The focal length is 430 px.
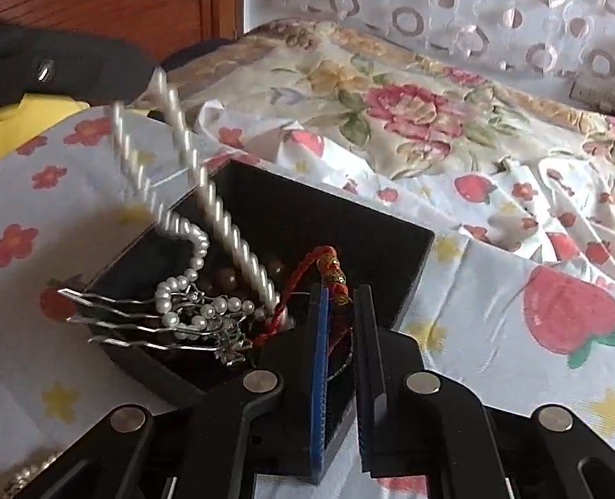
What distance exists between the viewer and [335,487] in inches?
6.85

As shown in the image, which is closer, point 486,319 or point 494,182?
point 486,319

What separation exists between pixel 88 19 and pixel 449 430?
1047 millimetres

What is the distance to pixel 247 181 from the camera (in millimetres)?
243

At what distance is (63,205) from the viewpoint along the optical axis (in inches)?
11.67

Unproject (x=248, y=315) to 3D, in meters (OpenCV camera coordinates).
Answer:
(-0.029, 0.033, 0.210)

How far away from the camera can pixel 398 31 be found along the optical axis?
1.794 m

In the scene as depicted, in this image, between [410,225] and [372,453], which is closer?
[372,453]

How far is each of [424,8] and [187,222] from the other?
1.896 meters

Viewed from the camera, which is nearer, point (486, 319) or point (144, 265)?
point (144, 265)

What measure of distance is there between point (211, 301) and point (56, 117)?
0.583m

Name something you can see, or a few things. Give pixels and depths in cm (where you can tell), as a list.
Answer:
- flowered bedspread (412, 102): 98.9 cm
- black jewelry box (343, 212): 22.3 cm
- silver hair comb (115, 316): 18.2 cm
- strawberry-print cloth (584, 391): 19.9 cm
- white pearl necklace (205, 185)
- red cord bracelet (315, 274)

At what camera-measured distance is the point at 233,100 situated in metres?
0.876

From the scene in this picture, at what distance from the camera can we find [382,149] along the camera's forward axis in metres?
0.826

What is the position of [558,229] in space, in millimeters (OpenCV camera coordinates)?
(442, -25, 659)

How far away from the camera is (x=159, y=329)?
7.53 inches

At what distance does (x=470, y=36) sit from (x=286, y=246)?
73.03 inches

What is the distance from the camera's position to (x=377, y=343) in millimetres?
92
